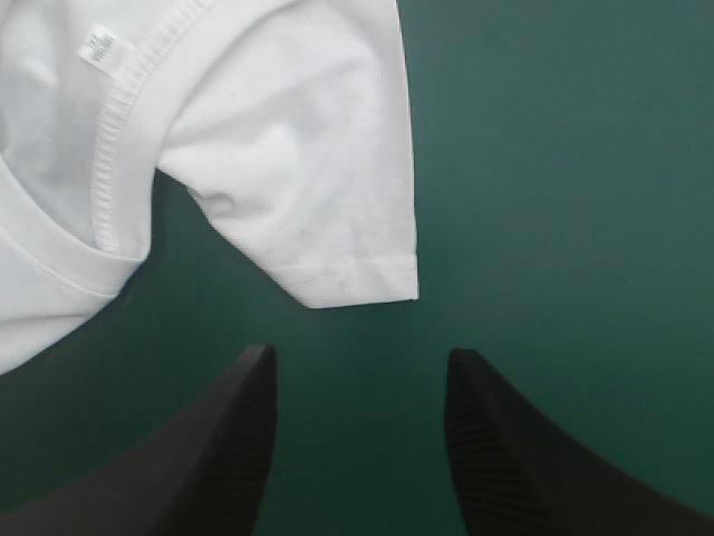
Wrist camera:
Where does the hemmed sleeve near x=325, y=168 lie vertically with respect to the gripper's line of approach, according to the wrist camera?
Up 0.7 inches.
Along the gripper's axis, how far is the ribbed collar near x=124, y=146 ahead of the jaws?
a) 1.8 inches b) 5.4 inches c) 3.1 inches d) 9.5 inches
b) 5.4 inches
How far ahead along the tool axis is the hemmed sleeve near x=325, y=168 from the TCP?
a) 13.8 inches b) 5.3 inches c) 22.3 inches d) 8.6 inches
b) 5.3 inches
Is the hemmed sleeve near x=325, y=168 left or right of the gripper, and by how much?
Left 0.6 inches.
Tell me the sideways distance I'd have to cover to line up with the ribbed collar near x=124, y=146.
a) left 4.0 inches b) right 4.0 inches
a) left 4.0 inches
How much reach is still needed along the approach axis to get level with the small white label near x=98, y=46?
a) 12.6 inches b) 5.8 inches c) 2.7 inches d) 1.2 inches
b) 5.8 inches
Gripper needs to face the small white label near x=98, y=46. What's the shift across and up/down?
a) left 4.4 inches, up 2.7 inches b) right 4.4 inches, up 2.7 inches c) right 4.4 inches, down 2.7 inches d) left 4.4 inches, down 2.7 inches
a) left 4.4 inches, up 2.7 inches
